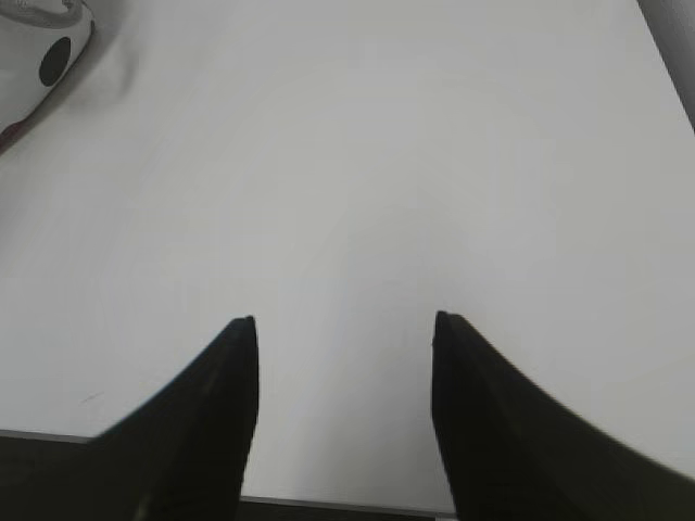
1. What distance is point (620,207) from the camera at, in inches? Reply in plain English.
About 16.9 in from the camera.
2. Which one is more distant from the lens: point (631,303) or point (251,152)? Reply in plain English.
That's point (251,152).
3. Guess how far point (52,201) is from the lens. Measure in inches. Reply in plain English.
I'd say 17.2 in.
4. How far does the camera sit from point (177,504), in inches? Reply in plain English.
2.6 in or so.
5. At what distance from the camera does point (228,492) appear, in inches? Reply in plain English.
Somewhere near 3.8 in.
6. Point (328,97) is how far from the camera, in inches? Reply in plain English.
About 20.0 in from the camera.
